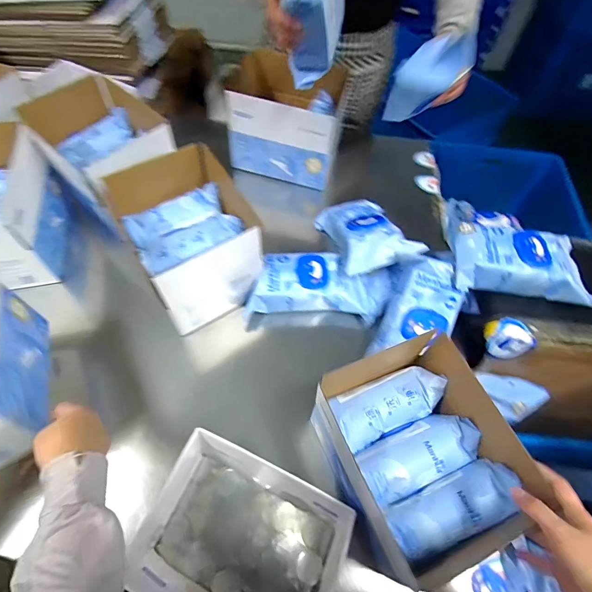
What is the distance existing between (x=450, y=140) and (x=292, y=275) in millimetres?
1412

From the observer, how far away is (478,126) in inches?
62.30

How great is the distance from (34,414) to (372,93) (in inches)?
39.63

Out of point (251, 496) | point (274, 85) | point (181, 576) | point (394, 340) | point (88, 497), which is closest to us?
point (88, 497)

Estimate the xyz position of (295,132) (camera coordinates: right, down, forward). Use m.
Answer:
(-0.001, -0.368, 0.829)

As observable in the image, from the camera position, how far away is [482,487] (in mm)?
495

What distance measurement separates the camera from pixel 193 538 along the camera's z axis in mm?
544

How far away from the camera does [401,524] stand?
1.568ft

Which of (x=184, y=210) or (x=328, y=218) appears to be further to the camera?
(x=328, y=218)

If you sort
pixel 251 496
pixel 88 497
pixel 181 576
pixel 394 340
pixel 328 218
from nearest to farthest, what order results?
pixel 88 497, pixel 181 576, pixel 251 496, pixel 394 340, pixel 328 218

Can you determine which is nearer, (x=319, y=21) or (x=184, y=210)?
(x=319, y=21)

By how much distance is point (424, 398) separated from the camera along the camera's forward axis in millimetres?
574

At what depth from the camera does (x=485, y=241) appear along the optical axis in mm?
645

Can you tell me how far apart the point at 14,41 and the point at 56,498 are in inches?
48.01

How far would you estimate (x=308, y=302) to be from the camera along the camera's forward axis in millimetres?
724

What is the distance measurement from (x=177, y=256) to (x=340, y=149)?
65.1 centimetres

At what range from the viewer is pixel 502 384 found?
76.5cm

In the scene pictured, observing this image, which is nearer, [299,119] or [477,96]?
[299,119]

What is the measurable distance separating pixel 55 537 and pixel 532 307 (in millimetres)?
770

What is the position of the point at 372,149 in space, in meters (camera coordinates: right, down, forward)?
(0.215, -0.413, 1.037)

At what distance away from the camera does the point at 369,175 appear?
42.01 inches

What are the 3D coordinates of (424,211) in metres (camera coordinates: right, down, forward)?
(0.338, -0.222, 0.965)

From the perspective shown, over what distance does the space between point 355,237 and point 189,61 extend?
3.796 feet
